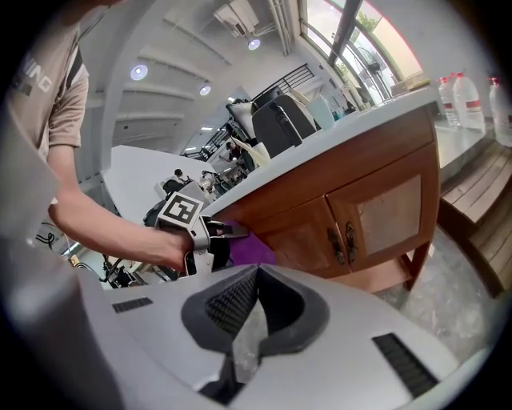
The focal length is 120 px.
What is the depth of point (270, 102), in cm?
65.2
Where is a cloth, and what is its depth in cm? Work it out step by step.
Pixel: (254, 252)
Opposite edges: (230, 249), (269, 248)
Size in the image = √((269 − 230)² + (249 − 248)²) = 39 px
Actual size ≈ 10.1 cm
Distance = focal length × actual size / size in the image = 120 × 10.1 / 39 = 31.1 cm
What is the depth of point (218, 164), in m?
6.37
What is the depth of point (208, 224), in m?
0.23
